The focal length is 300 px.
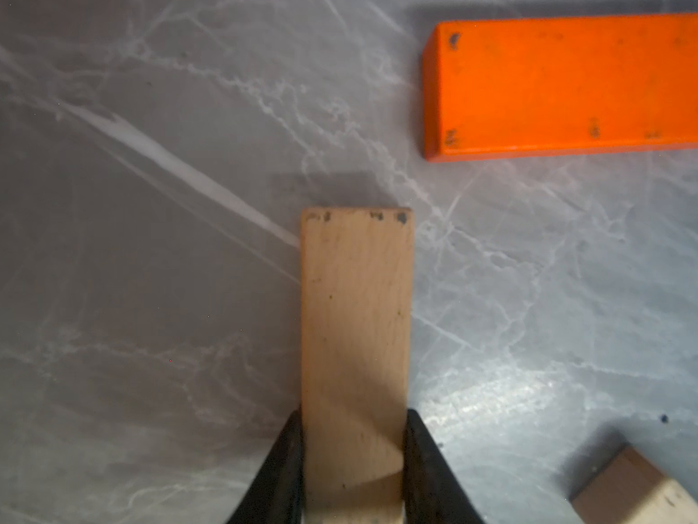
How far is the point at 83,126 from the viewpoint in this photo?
8.4 centimetres

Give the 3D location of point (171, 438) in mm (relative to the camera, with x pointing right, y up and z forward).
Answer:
(-56, -53, 98)

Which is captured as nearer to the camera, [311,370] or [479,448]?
[311,370]

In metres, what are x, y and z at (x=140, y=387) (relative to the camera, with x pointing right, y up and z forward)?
(-0.065, -0.036, 0.095)

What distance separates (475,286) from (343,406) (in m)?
0.052

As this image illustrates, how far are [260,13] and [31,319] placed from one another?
10.7cm

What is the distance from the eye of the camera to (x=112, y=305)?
0.091 metres

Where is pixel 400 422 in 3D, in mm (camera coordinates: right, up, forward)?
(14, -41, 83)

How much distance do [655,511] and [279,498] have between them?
111 millimetres

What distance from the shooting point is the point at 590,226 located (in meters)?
0.090

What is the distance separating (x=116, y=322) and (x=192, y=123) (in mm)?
60

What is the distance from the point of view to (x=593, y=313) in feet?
0.309

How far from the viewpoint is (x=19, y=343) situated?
9.2 cm

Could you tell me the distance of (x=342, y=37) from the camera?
3.25 inches

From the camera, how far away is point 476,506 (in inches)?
4.09

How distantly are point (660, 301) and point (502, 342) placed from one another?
5.2 cm

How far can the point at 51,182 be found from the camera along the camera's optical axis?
0.282ft

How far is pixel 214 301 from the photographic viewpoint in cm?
9.2

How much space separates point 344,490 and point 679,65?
139mm
